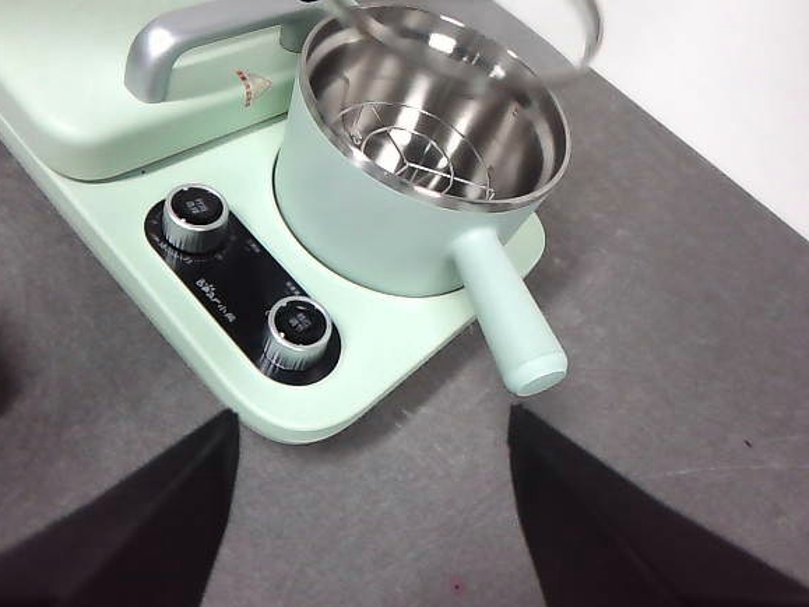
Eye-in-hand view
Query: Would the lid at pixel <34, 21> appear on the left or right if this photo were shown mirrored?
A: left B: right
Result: B
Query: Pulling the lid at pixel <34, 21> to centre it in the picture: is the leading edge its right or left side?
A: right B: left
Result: A
